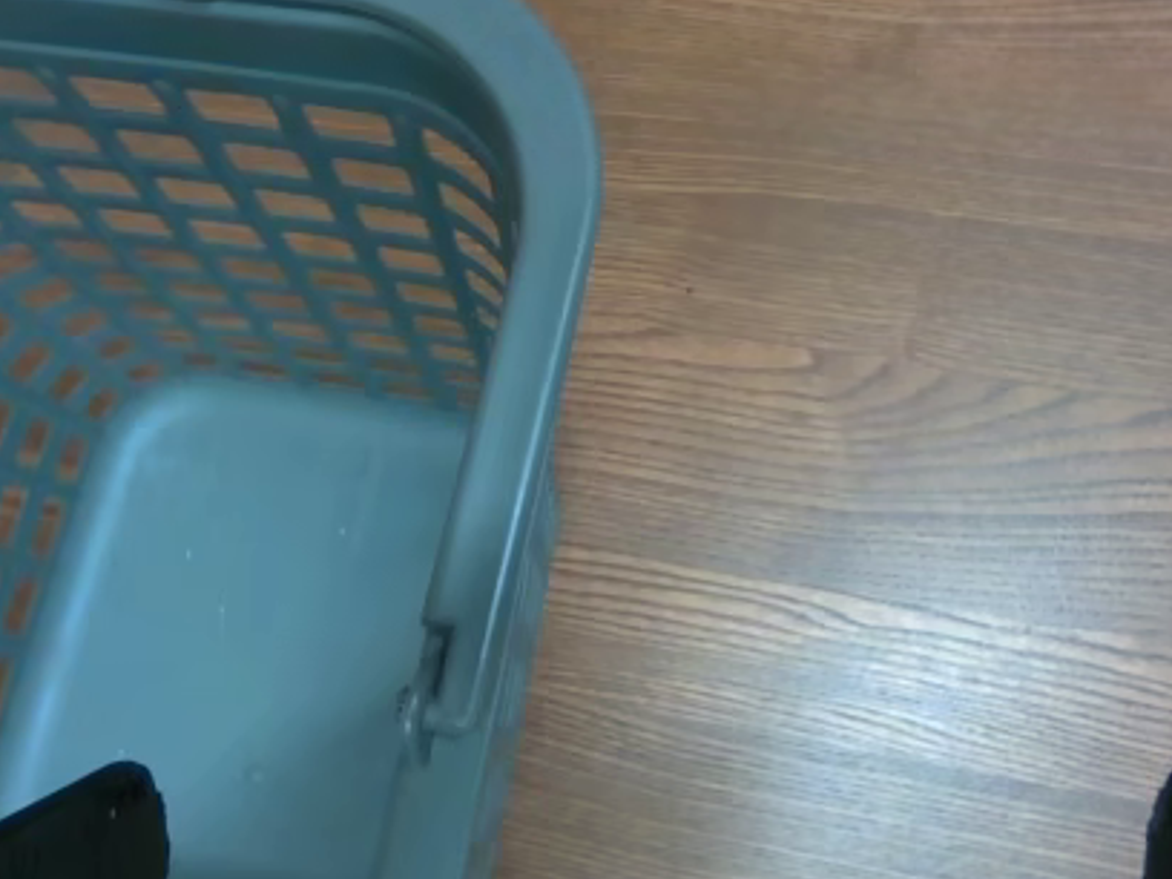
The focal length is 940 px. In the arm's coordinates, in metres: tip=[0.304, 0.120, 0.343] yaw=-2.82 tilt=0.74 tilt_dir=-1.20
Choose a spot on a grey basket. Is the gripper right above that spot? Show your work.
Grey basket: pixel (159, 216)
Spot straight below the gripper: (675, 771)
Error right in the picture ≈ -0.177 m
Error up in the picture ≈ 0.183 m
Picture right, in the arm's axes = (cos(yaw), sin(yaw)) = (cos(-2.82), sin(-2.82)) = (-0.949, -0.316)
Picture up, in the arm's axes = (-sin(yaw), cos(yaw)) = (0.316, -0.949)
Move = error right × picture right + error up × picture up = -0.177 × (-0.949, -0.316) + 0.183 × (0.316, -0.949) = (0.226, -0.118) m
Goal = tip + move = (0.304, 0.120) + (0.226, -0.118) = (0.530, 0.002) m
Distance to move = √(0.226² + (-0.118)²) = 0.255 m
Lined up (within 0.02 m)? 0.255 ≥ 0.02, so no
